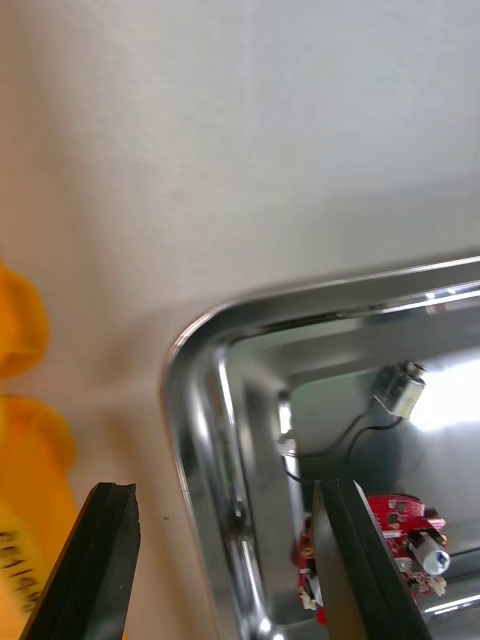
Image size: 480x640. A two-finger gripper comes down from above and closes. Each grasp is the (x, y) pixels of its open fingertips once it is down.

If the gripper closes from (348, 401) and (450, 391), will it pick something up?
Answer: Yes

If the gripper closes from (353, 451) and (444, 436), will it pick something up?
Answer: No

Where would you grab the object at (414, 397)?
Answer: [[372, 382], [426, 398]]

